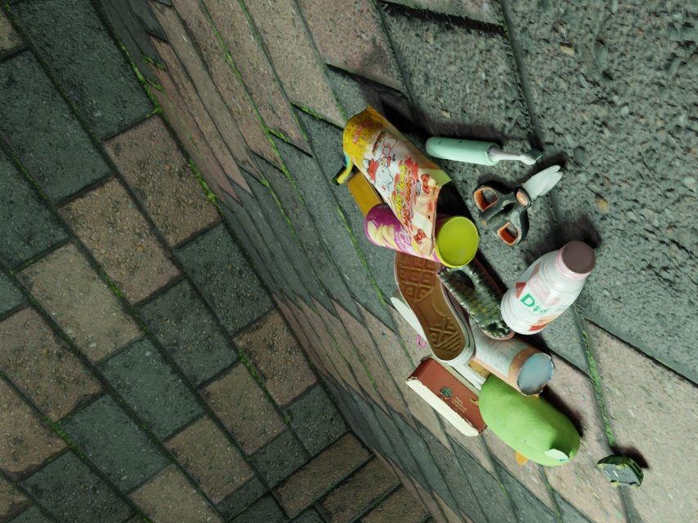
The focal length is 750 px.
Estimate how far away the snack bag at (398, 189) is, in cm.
101.8
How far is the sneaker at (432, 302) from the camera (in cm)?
117.2
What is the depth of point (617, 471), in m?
1.06
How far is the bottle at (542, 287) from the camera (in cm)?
88.7
